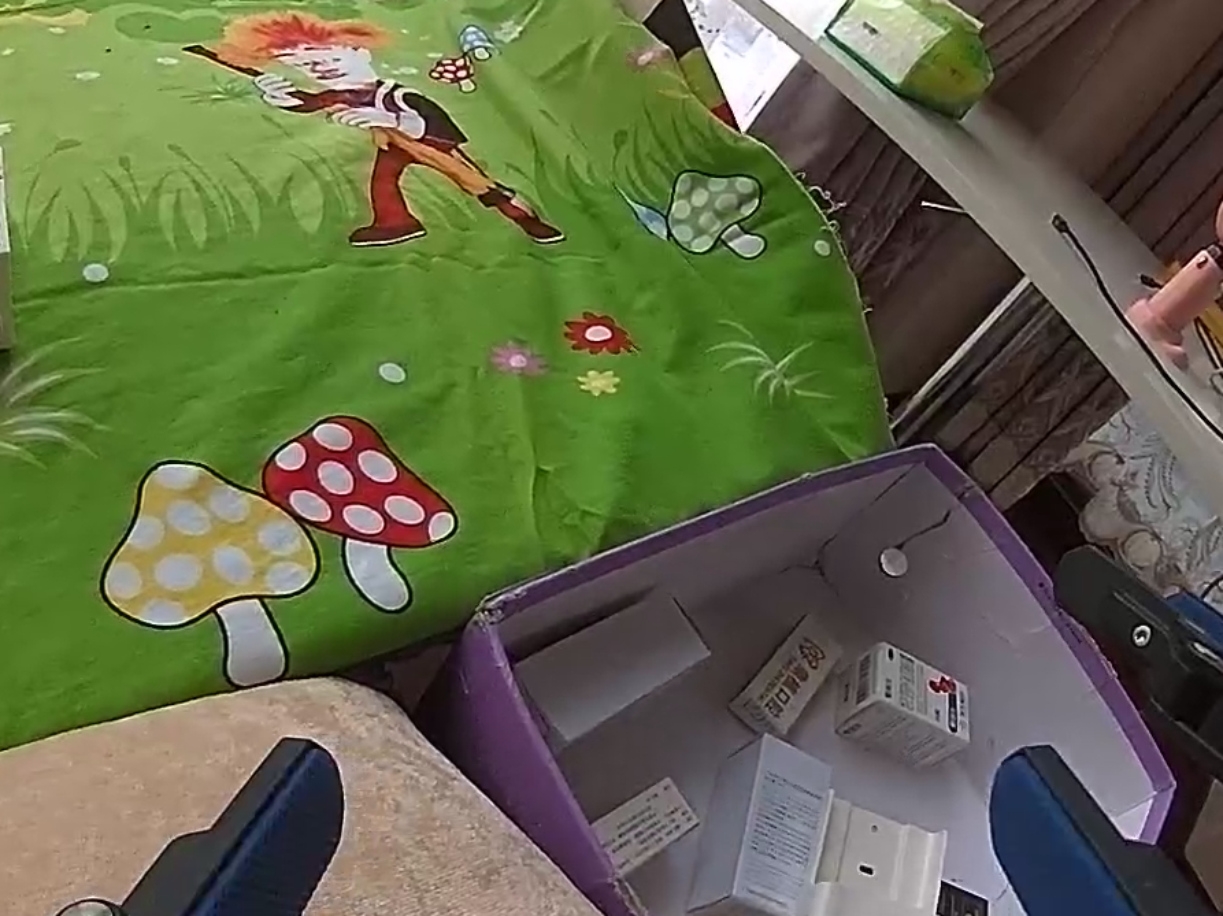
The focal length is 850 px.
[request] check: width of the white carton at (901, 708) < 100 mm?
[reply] Yes.
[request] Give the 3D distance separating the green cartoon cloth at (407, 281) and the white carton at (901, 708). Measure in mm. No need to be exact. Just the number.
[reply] 316
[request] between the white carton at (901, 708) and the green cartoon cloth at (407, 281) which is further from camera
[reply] white carton
